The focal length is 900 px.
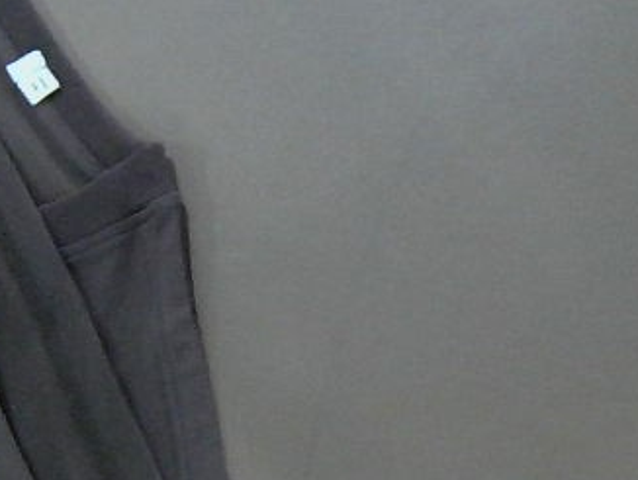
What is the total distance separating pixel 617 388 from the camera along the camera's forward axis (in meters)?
0.261

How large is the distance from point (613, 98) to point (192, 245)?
14.4 cm

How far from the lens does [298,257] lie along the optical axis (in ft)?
0.980

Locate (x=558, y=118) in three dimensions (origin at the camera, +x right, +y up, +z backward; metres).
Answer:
(0.074, 0.038, -0.281)

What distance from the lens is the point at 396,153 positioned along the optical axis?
295 mm

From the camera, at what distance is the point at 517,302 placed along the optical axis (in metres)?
0.275

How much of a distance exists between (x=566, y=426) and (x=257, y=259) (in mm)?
113

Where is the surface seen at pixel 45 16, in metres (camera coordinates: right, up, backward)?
(-0.100, 0.081, -0.343)

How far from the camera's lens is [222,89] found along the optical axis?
1.042 ft

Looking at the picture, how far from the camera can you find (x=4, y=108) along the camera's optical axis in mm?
341

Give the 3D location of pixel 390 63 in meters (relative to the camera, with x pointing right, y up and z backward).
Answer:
(0.024, 0.058, -0.301)

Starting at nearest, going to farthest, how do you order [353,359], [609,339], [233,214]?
[609,339], [353,359], [233,214]

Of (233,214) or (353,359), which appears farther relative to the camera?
(233,214)

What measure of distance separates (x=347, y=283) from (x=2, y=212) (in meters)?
0.131

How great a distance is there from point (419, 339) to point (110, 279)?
111 mm

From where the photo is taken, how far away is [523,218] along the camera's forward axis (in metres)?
0.279

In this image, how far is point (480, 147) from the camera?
28.7 centimetres

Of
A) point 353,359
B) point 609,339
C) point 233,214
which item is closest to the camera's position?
point 609,339

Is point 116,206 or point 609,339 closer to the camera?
point 609,339

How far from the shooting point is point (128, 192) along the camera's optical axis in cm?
31.8

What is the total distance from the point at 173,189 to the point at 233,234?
0.089ft

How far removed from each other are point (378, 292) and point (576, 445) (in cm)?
7.7

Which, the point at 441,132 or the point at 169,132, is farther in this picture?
the point at 169,132
